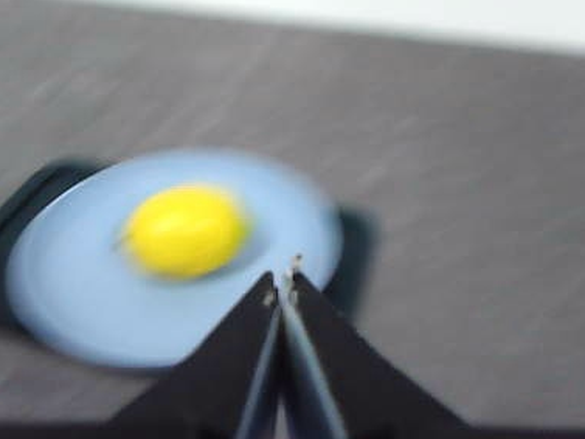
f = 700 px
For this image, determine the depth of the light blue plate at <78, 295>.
44 centimeters
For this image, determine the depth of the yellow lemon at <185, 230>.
43 centimeters
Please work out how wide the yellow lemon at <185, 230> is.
8 centimeters
